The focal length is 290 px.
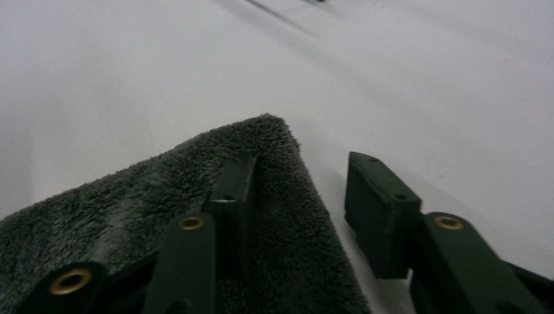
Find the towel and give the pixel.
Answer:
[131, 196]

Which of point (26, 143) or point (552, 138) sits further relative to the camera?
point (26, 143)

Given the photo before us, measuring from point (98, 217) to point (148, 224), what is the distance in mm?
22

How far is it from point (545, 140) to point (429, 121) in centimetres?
4.2

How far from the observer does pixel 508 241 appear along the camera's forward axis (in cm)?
9.7

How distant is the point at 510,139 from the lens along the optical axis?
114 millimetres

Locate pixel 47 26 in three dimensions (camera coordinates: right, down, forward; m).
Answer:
(-0.198, -0.113, 0.244)

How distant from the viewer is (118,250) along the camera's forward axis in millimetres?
94

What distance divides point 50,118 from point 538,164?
256 mm

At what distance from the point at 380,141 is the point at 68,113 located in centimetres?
18.7

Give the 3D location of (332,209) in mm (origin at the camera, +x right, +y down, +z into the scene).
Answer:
(19, 18, 97)

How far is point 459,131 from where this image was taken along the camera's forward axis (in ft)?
0.396

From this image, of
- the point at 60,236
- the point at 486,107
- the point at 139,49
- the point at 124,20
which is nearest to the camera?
the point at 60,236

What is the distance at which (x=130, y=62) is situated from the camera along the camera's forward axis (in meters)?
0.194

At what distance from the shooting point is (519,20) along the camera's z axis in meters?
0.145

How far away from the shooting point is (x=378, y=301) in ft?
0.282

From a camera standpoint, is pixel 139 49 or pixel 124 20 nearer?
pixel 139 49

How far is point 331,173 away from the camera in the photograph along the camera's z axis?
0.402 ft
